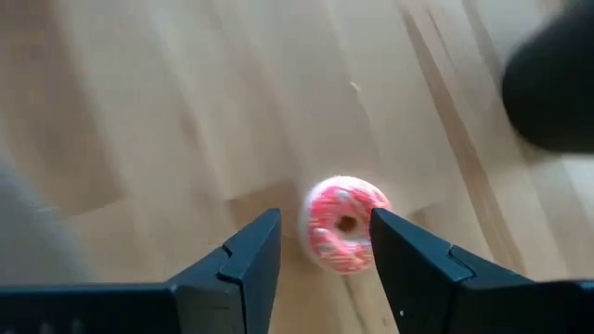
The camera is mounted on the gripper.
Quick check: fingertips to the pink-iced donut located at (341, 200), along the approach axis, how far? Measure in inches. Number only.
1.4

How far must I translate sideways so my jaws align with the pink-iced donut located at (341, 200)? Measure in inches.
right 0.3

